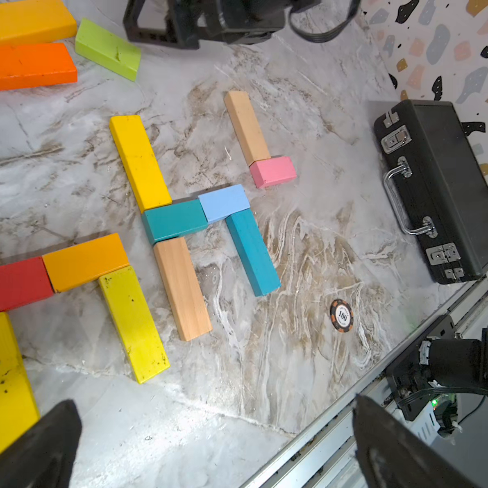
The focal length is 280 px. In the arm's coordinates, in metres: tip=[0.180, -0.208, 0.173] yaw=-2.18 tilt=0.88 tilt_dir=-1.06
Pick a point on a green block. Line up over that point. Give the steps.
Green block: at (101, 46)
Where the gripper would land: (125, 374)
Offset right in the picture ≈ -0.055 m
Offset up in the picture ≈ 0.290 m
Picture right, in the arm's axes = (cos(yaw), sin(yaw)) = (cos(-2.18), sin(-2.18)) = (-0.572, -0.820)
Picture up, in the arm's axes = (-sin(yaw), cos(yaw)) = (0.820, -0.572)
Move = offset right · picture right + offset up · picture up = -0.055 · (-0.572, -0.820) + 0.290 · (0.820, -0.572) = (0.269, -0.121) m
Goal = tip + move = (0.180, -0.208) + (0.269, -0.121) = (0.449, -0.329) m
Length of the move = √(0.269² + (-0.121)²) = 0.295 m
Lined up before the move (within 0.02 m)? 0.295 ≥ 0.02, so no
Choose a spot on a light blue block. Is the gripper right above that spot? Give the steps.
Light blue block: at (251, 248)
Where the gripper would land: (125, 374)
Offset right in the picture ≈ 0.120 m
Offset up in the picture ≈ 0.117 m
Picture right, in the arm's axes = (cos(yaw), sin(yaw)) = (cos(-2.18), sin(-2.18)) = (-0.572, -0.820)
Picture up, in the arm's axes = (-sin(yaw), cos(yaw)) = (0.820, -0.572)
Move = offset right · picture right + offset up · picture up = 0.120 · (-0.572, -0.820) + 0.117 · (0.820, -0.572) = (0.027, -0.165) m
Goal = tip + move = (0.180, -0.208) + (0.027, -0.165) = (0.207, -0.373) m
Length of the move = √(0.027² + (-0.165)²) = 0.167 m
Lined up (within 0.02 m)? 0.167 ≥ 0.02, so no
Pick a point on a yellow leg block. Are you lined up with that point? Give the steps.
Yellow leg block: at (120, 285)
Where the gripper would land: (125, 374)
Offset right in the picture ≈ -0.013 m
Offset up in the picture ≈ 0.066 m
Picture right, in the arm's axes = (cos(yaw), sin(yaw)) = (cos(-2.18), sin(-2.18)) = (-0.572, -0.820)
Picture up, in the arm's axes = (-sin(yaw), cos(yaw)) = (0.820, -0.572)
Move = offset right · picture right + offset up · picture up = -0.013 · (-0.572, -0.820) + 0.066 · (0.820, -0.572) = (0.062, -0.027) m
Goal = tip + move = (0.180, -0.208) + (0.062, -0.027) = (0.242, -0.235) m
Length of the move = √(0.062² + (-0.027)²) = 0.068 m
Lined up (within 0.02 m)? 0.068 ≥ 0.02, so no
